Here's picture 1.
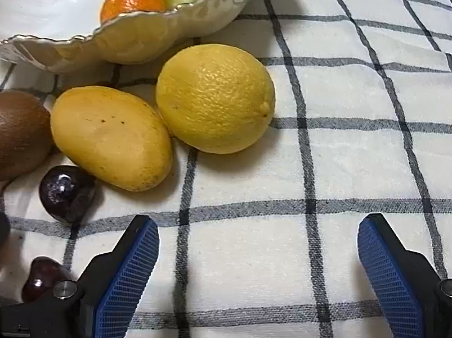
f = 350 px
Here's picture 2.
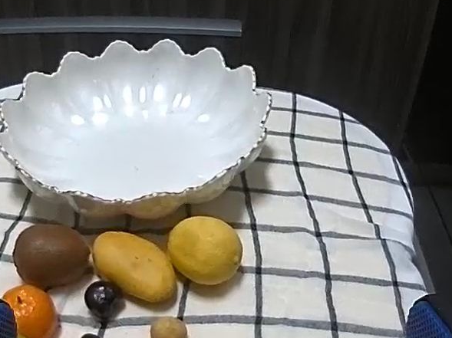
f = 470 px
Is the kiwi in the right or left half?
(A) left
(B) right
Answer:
(A)
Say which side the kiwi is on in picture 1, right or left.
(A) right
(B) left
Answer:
(B)
